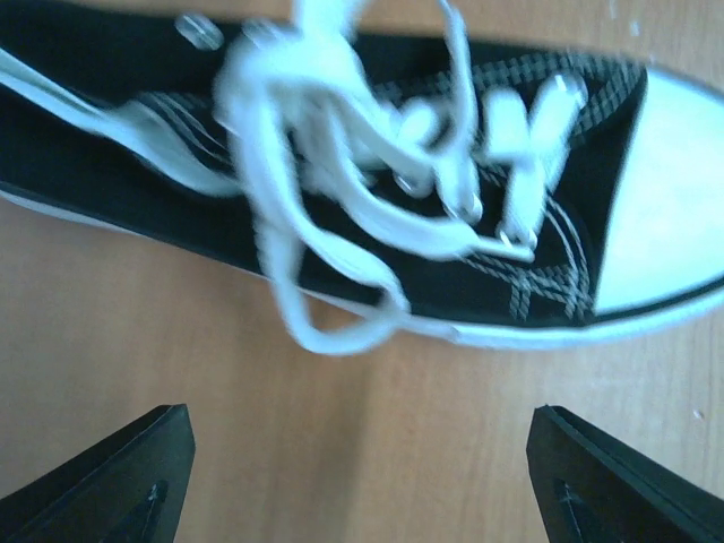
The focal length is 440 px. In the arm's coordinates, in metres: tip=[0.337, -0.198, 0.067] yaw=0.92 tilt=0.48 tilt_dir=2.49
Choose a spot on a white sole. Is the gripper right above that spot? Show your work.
White sole: at (491, 336)
Where the gripper would land: (361, 381)
Gap right in the image ≈ 0.038 m
Gap up in the image ≈ 0.018 m
Image right, in the arm's axes = (cos(yaw), sin(yaw)) = (cos(0.92), sin(0.92)) = (0.606, 0.796)
Image up, in the arm's axes = (-sin(yaw), cos(yaw)) = (-0.796, 0.606)
Move = gap right * image right + gap up * image up = 0.038 * (0.606, 0.796) + 0.018 * (-0.796, 0.606) = (0.009, 0.041) m
Goal = tip + move = (0.337, -0.198) + (0.009, 0.041) = (0.346, -0.157) m
Distance to move = sqrt(0.009^2 + 0.041^2) = 0.042 m
Lined up (within 0.02 m)? 0.042 >= 0.02, so no
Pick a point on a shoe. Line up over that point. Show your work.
Shoe: at (476, 192)
Where the gripper would land: (361, 381)
Gap right in the image ≈ 0.031 m
Gap up in the image ≈ 0.056 m
Image right, in the arm's axes = (cos(yaw), sin(yaw)) = (cos(0.92), sin(0.92)) = (0.606, 0.796)
Image up, in the arm's axes = (-sin(yaw), cos(yaw)) = (-0.796, 0.606)
Move = gap right * image right + gap up * image up = 0.031 * (0.606, 0.796) + 0.056 * (-0.796, 0.606) = (-0.026, 0.059) m
Goal = tip + move = (0.337, -0.198) + (-0.026, 0.059) = (0.311, -0.139) m
Distance to move = sqrt((-0.026)^2 + 0.059^2) = 0.064 m
Lined up before moving (within 0.02 m)? 0.064 >= 0.02, so no
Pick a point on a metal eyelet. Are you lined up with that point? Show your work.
Metal eyelet: at (195, 27)
Where the gripper would land: (361, 381)
Gap right in the image ≈ -0.045 m
Gap up in the image ≈ 0.103 m
Image right, in the arm's axes = (cos(yaw), sin(yaw)) = (cos(0.92), sin(0.92)) = (0.606, 0.796)
Image up, in the arm's axes = (-sin(yaw), cos(yaw)) = (-0.796, 0.606)
Move = gap right * image right + gap up * image up = -0.045 * (0.606, 0.796) + 0.103 * (-0.796, 0.606) = (-0.109, 0.027) m
Goal = tip + move = (0.337, -0.198) + (-0.109, 0.027) = (0.228, -0.171) m
Distance to move = sqrt((-0.109)^2 + 0.027^2) = 0.112 m
Lined up (within 0.02 m)? 0.112 >= 0.02, so no
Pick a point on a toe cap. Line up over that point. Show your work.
Toe cap: at (664, 242)
Where the gripper would land: (361, 381)
Gap right in the image ≈ 0.080 m
Gap up in the image ≈ 0.043 m
Image right, in the arm's axes = (cos(yaw), sin(yaw)) = (cos(0.92), sin(0.92)) = (0.606, 0.796)
Image up, in the arm's axes = (-sin(yaw), cos(yaw)) = (-0.796, 0.606)
Move = gap right * image right + gap up * image up = 0.080 * (0.606, 0.796) + 0.043 * (-0.796, 0.606) = (0.014, 0.090) m
Goal = tip + move = (0.337, -0.198) + (0.014, 0.090) = (0.351, -0.108) m
Distance to move = sqrt(0.014^2 + 0.090^2) = 0.091 m
Lined up before moving (within 0.02 m)? 0.091 >= 0.02, so no
